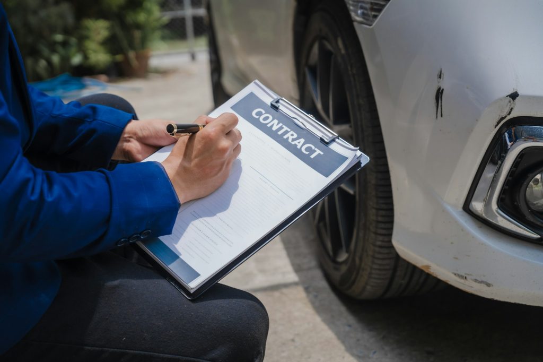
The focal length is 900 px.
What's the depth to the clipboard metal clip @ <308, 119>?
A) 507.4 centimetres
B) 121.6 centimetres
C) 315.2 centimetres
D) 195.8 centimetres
B)
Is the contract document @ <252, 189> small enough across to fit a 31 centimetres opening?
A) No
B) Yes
B)
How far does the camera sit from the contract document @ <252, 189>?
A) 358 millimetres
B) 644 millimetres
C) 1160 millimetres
C)
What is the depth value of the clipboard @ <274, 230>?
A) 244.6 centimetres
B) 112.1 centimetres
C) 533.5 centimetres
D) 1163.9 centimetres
B)
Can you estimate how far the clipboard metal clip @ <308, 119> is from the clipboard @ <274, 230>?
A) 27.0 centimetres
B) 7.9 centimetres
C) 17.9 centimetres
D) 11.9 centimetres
C)
